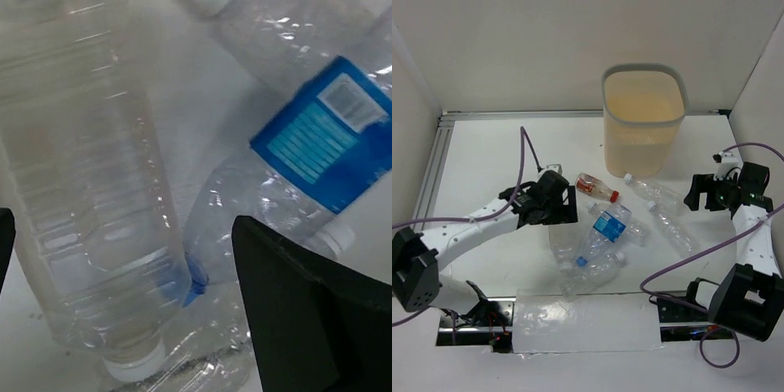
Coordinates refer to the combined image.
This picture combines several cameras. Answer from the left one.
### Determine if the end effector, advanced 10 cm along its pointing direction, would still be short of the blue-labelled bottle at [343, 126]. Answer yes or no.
no

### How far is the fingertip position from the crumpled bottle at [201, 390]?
Right now, the crumpled bottle at [201, 390] is 24.6 cm from the gripper tips.

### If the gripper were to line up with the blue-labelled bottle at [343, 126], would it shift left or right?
Compared with the jaws, the blue-labelled bottle at [343, 126] is off to the right.

